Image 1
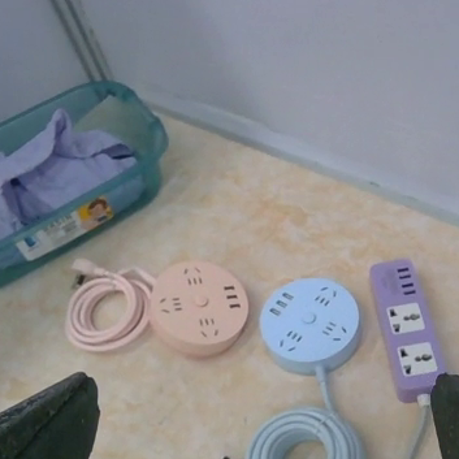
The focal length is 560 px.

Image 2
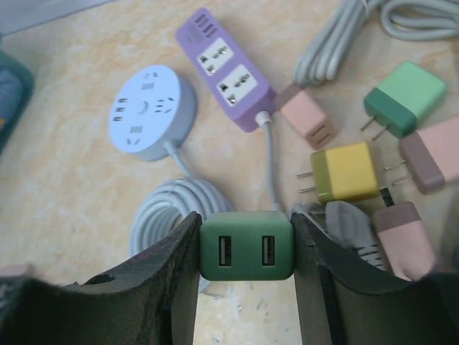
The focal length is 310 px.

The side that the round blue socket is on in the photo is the left.
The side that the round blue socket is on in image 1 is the right.
